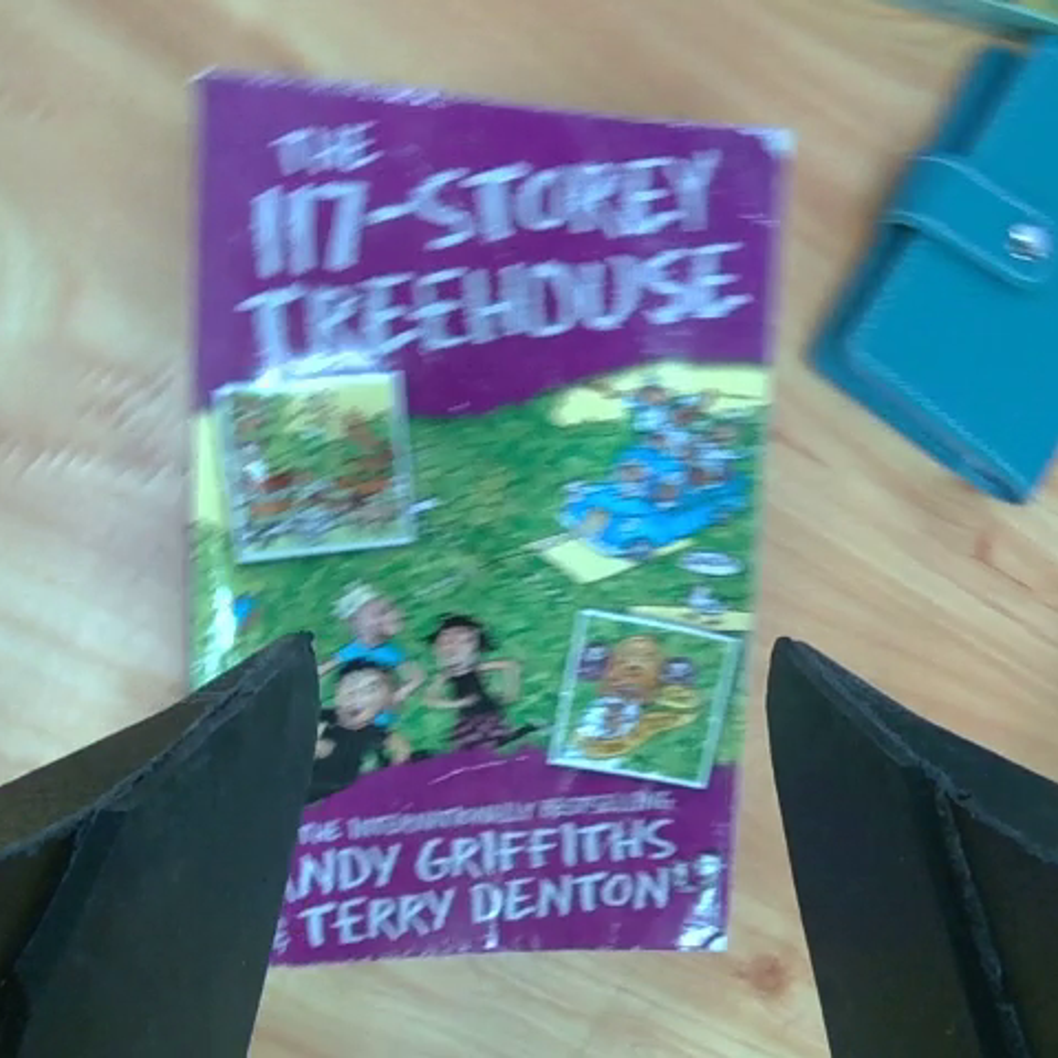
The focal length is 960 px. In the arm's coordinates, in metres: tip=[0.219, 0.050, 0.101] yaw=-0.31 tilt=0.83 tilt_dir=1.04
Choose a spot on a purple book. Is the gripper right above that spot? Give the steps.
Purple book: at (483, 441)
Spot straight below the gripper: (469, 587)
Offset right in the picture ≈ 0.003 m
Offset up in the picture ≈ 0.033 m
Picture right, in the arm's axes = (cos(yaw), sin(yaw)) = (cos(-0.31), sin(-0.31)) = (0.952, -0.305)
Picture up, in the arm's axes = (-sin(yaw), cos(yaw)) = (0.305, 0.952)
Move = offset right × picture right + offset up × picture up = 0.003 × (0.952, -0.305) + 0.033 × (0.305, 0.952) = (0.013, 0.031) m
Target = tip + move = (0.219, 0.050) + (0.013, 0.031) = (0.232, 0.081) m
Length of the move = √(0.013² + 0.031²) = 0.034 m
Lined up (within 0.02 m)? 0.034 ≥ 0.02, so no
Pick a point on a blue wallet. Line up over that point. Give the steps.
Blue wallet: at (1012, 265)
Spot straight below the gripper: (469, 587)
Offset right in the picture ≈ 0.144 m
Offset up in the picture ≈ 0.082 m
Picture right, in the arm's axes = (cos(yaw), sin(yaw)) = (cos(-0.31), sin(-0.31)) = (0.952, -0.305)
Picture up, in the arm's axes = (-sin(yaw), cos(yaw)) = (0.305, 0.952)
Move = offset right × picture right + offset up × picture up = 0.144 × (0.952, -0.305) + 0.082 × (0.305, 0.952) = (0.162, 0.034) m
Target = tip + move = (0.219, 0.050) + (0.162, 0.034) = (0.381, 0.084) m
Length of the move = √(0.162² + 0.034²) = 0.166 m
Lined up to begin with (within 0.02 m)? 0.166 ≥ 0.02, so no
